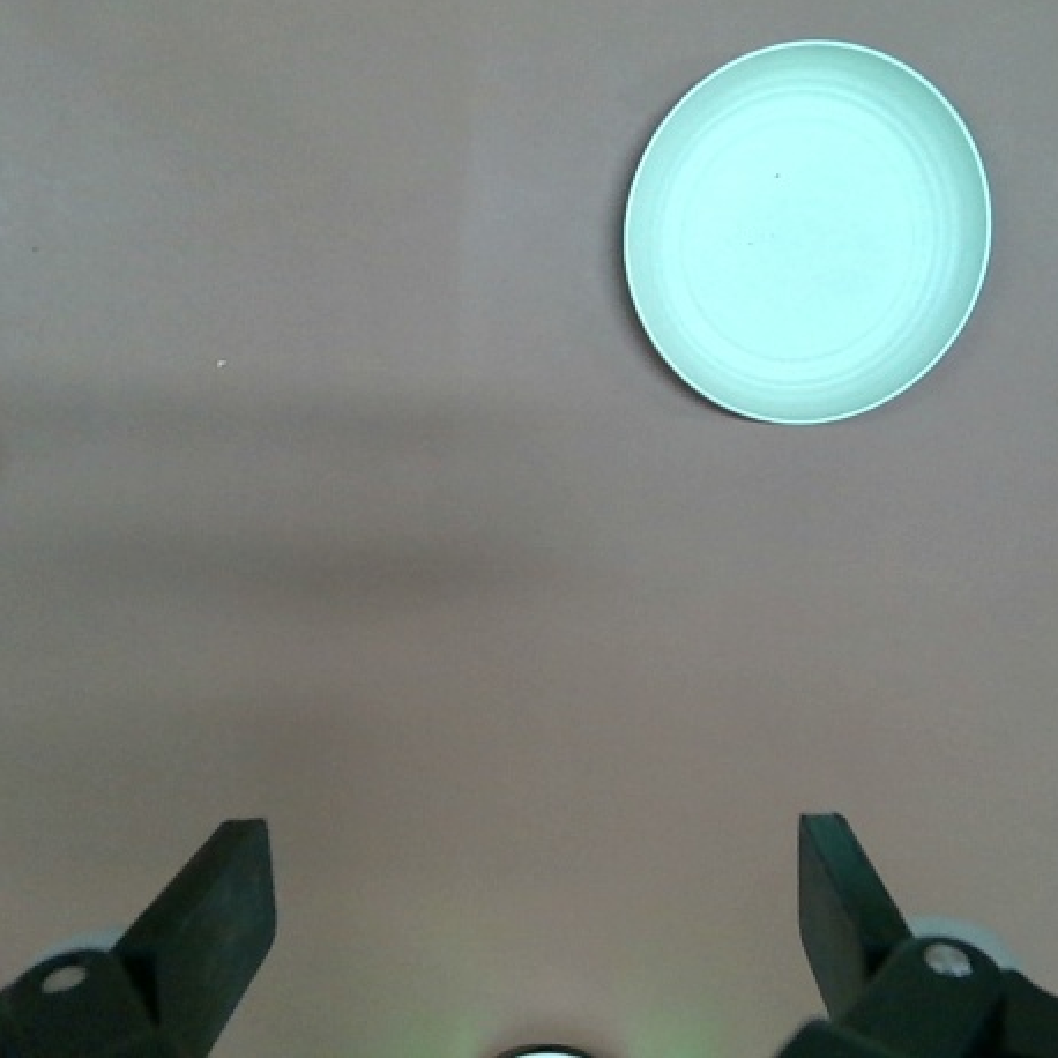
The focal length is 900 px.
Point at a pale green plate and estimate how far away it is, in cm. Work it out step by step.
Location: (807, 215)
Edge pixels: (807, 42), (807, 421)
Size in pixels = 421 - 42 = 379 px
Real size ≈ 22.7 cm
Distance = focal length * real size / size in pixels = 900 * 22.7 / 379 = 53.9 cm
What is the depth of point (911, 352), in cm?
56.7
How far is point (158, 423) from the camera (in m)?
0.580
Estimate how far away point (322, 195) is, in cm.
55.2
